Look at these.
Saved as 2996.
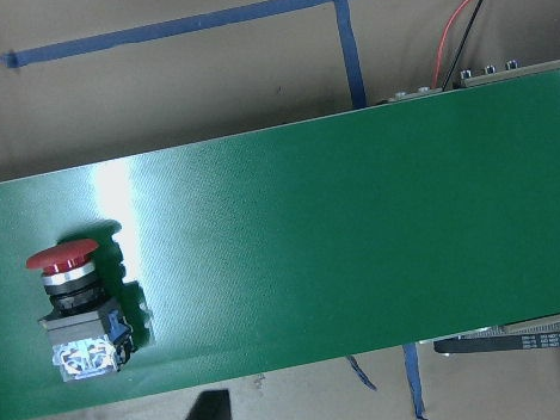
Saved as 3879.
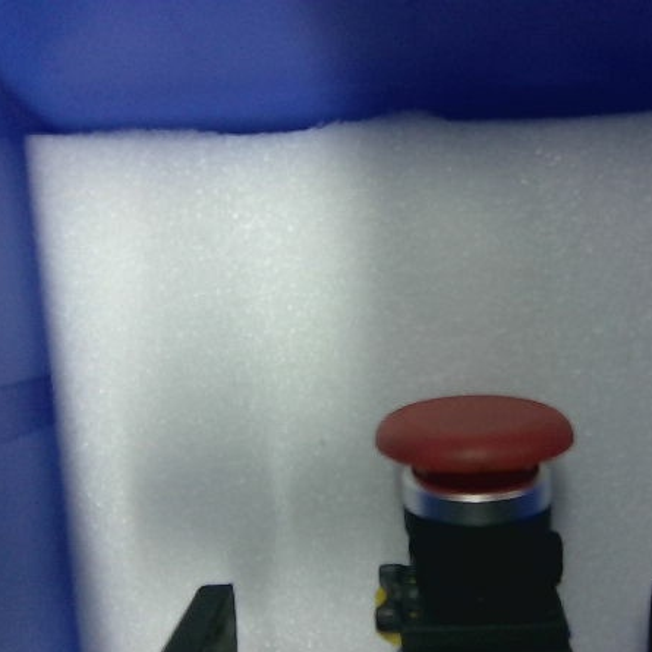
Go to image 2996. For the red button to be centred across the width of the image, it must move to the right.
